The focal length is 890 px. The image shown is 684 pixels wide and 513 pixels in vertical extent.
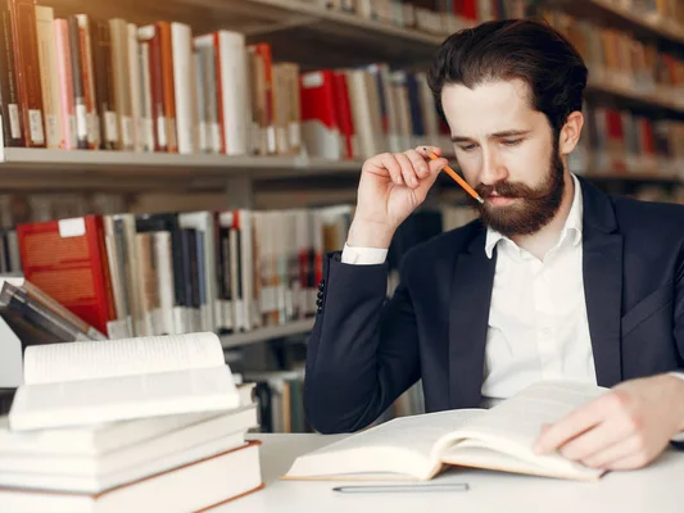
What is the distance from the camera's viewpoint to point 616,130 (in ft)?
13.3

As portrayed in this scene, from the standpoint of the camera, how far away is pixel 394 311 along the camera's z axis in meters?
1.67

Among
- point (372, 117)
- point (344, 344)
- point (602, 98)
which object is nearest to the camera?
point (344, 344)

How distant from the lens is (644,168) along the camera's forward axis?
4.34 metres

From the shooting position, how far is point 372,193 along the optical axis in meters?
1.49

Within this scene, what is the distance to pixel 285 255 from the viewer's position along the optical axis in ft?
7.06

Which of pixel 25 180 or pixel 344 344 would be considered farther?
pixel 25 180

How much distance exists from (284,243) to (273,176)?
0.38 metres

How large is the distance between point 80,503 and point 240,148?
127 cm

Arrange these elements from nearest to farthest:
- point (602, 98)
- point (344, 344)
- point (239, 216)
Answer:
1. point (344, 344)
2. point (239, 216)
3. point (602, 98)

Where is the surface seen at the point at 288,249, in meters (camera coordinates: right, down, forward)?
(-0.13, -0.02, 2.17)

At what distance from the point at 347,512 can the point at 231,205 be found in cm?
165

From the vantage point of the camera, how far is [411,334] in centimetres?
165

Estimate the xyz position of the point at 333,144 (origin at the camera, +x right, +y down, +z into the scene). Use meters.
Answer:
(-0.02, -0.29, 2.33)

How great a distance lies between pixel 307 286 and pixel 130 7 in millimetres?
784

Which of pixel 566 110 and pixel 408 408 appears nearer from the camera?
pixel 566 110

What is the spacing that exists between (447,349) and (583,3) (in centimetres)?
276

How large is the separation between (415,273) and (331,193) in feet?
5.12

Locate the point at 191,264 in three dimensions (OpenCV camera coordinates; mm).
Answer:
(-318, 18, 1898)

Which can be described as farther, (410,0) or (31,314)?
(410,0)

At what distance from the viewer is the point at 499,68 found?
5.19 feet

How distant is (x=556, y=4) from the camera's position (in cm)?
388

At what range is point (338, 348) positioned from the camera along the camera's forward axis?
144cm
